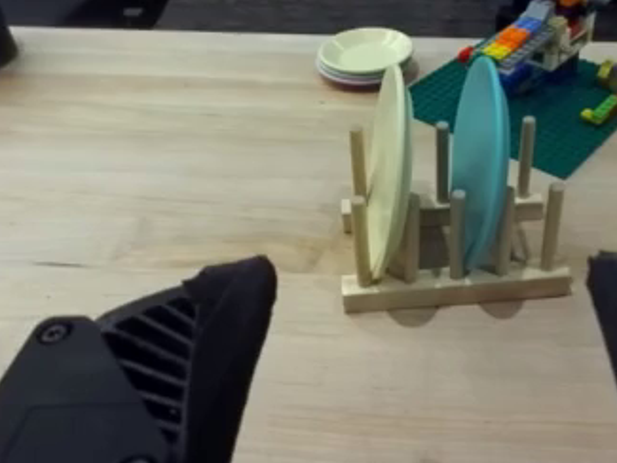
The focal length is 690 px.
Distance from camera: which is greater, the point at 416,116 or the cream-yellow plate seen at 390,169?
[A] the point at 416,116
[B] the cream-yellow plate seen at 390,169

A

Give the depth of the teal plate seen at 475,160 relative to the camera.
[A] 77.0 cm
[B] 35.5 cm

B

Report the depth difference of the point at 579,55 with respect to the point at 390,107.
[A] 43.5 cm
[B] 6.2 cm
[C] 11.9 cm
[D] 22.8 cm

D

What depth would a depth sensor at the camera report for the point at 190,0?
[A] 631.7 cm
[B] 297.3 cm

B

Find which of the point at 441,171 and the point at 99,95 lies farther from the camera.
[A] the point at 441,171
[B] the point at 99,95

B

